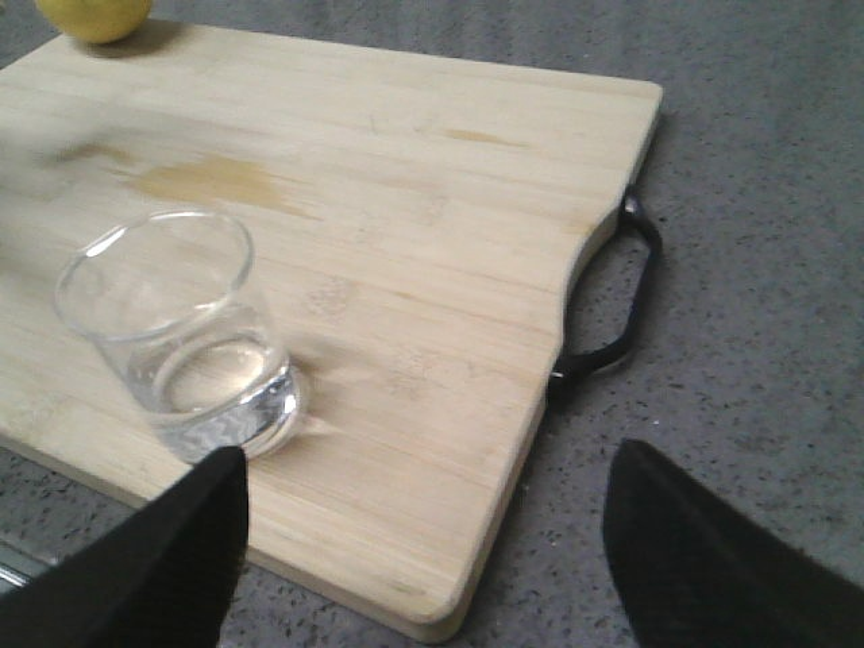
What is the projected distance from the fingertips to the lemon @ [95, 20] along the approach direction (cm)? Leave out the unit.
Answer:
31.4
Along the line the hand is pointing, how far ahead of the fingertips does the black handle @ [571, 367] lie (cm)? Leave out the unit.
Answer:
9.6
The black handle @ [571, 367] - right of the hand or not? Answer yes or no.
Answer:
yes
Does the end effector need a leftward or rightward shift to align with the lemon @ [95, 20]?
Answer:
left
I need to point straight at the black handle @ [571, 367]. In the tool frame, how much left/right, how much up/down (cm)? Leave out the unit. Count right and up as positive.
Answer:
[4.5, -2.3]
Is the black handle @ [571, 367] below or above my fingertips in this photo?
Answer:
above
